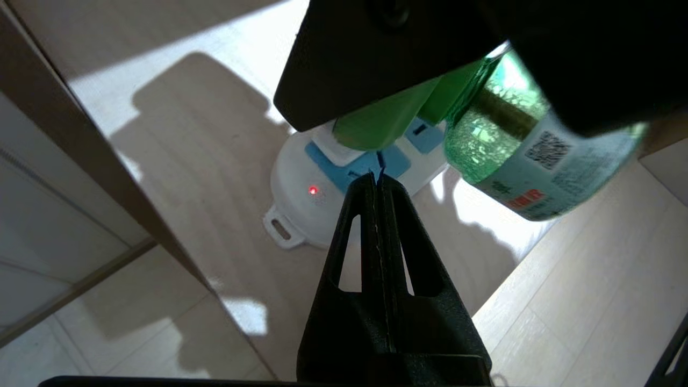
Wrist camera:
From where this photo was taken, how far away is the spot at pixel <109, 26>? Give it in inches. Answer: 7.0 in, roughly.
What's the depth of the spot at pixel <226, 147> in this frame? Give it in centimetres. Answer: I'd estimate 16.6 cm.
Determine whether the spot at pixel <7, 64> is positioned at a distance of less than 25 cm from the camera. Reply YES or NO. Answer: YES
